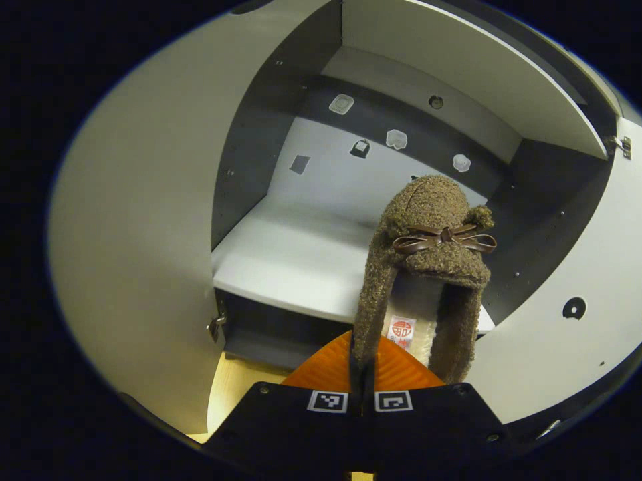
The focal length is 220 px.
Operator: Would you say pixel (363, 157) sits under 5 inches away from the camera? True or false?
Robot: false
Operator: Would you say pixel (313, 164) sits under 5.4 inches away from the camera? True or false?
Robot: false
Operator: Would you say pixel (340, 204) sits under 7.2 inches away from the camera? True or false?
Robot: false
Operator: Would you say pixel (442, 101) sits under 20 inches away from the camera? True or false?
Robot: true
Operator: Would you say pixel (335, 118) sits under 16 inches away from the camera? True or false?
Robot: true
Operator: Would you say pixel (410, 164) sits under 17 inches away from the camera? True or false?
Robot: true
